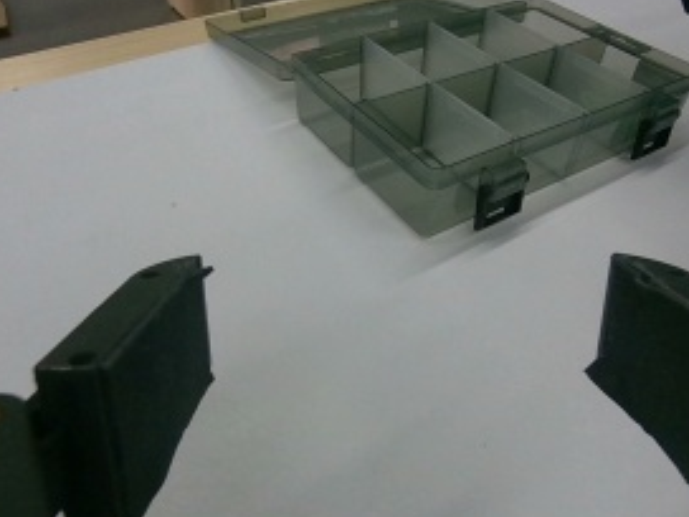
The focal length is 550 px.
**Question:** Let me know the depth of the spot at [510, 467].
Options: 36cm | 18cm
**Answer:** 18cm

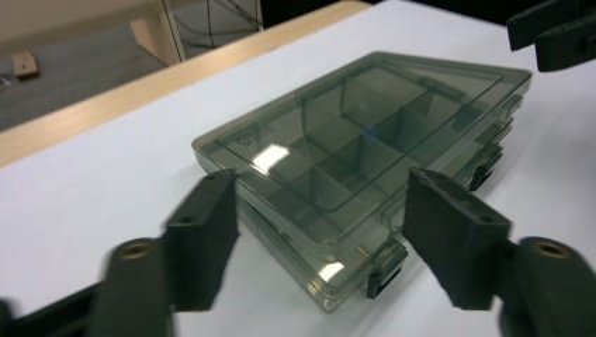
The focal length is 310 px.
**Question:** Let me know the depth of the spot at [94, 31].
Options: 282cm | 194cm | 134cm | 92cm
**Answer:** 134cm

